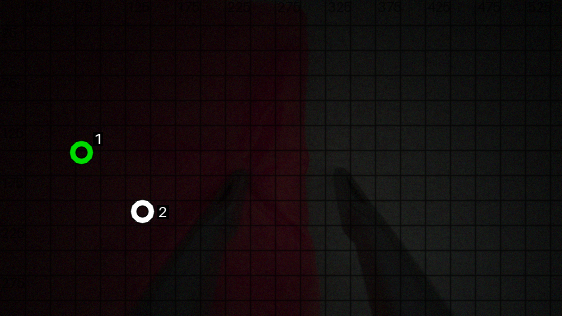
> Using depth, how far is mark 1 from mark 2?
3.9 cm
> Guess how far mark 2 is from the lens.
9.5 cm
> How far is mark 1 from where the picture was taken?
9.4 cm
